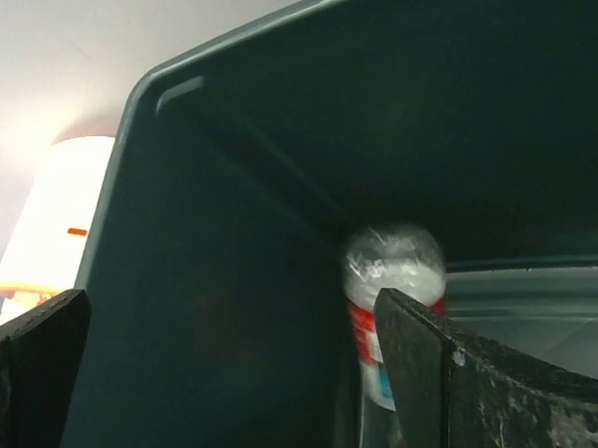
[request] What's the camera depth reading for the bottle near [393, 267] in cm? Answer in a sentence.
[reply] Looking through the camera, the bottle near [393, 267] is about 36.7 centimetres away.
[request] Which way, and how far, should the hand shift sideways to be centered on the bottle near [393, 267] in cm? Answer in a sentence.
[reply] The lateral shift required before the jaws line up with the bottle near [393, 267] is 11.5 centimetres to the right.
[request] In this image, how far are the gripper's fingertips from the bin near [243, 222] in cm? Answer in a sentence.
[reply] The straight-line distance between the gripper tips and the bin near [243, 222] is 21.8 centimetres.
